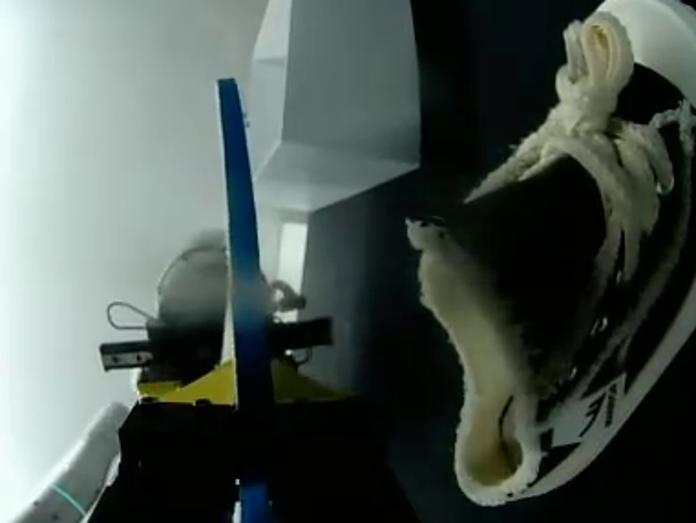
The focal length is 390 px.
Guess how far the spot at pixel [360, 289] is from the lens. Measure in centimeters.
Maybe 48.1 centimeters.

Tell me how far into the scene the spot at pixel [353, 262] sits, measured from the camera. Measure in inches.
Roughly 20.0 inches.

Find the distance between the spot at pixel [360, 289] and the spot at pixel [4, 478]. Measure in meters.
About 2.124 meters apart.

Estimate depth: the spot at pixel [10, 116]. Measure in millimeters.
Looks like 1098 millimeters.

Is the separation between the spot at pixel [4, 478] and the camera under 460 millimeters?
no

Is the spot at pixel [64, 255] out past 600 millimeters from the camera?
yes

